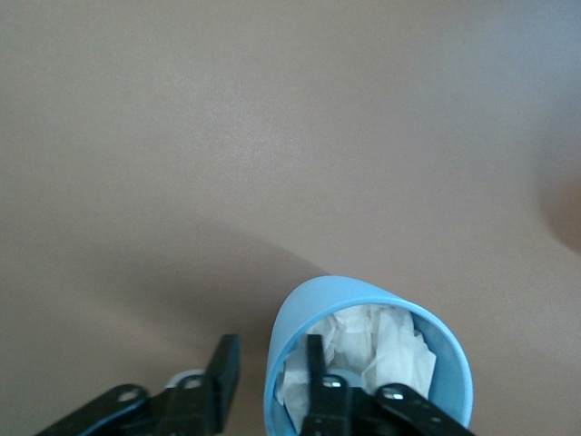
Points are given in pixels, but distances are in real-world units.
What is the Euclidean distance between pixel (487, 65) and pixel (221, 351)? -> 25 cm
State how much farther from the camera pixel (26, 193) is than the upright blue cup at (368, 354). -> 5 cm
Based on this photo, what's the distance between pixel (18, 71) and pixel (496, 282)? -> 34 cm
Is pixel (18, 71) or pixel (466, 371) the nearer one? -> pixel (466, 371)
